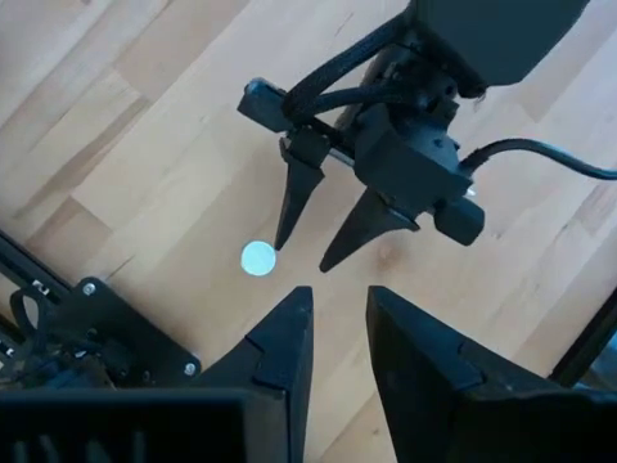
lens-to-white cap @ (256, 259) distance = 14.9 in
farther from camera (the spot at pixel (468, 108) vs the spot at pixel (63, 216)) = the spot at pixel (468, 108)
the spot at pixel (198, 257) distance from lens = 14.5 in
